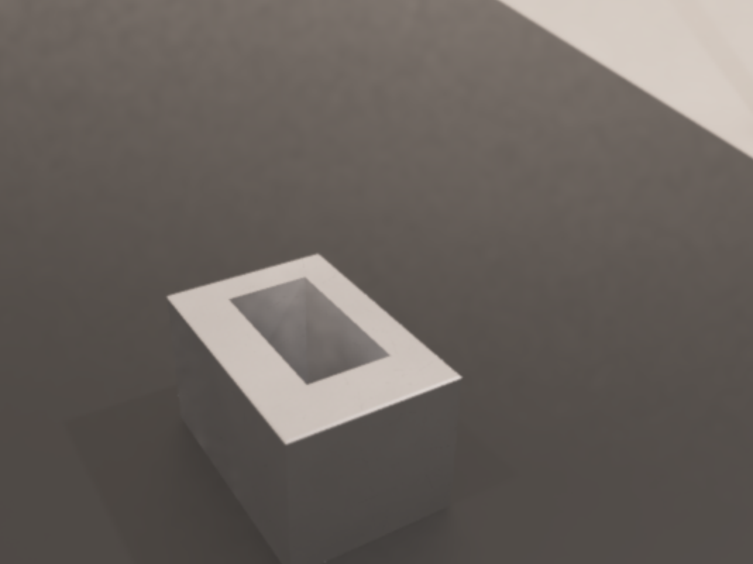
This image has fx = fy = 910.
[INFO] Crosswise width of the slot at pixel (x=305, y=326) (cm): 2.5
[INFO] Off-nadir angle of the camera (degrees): 59
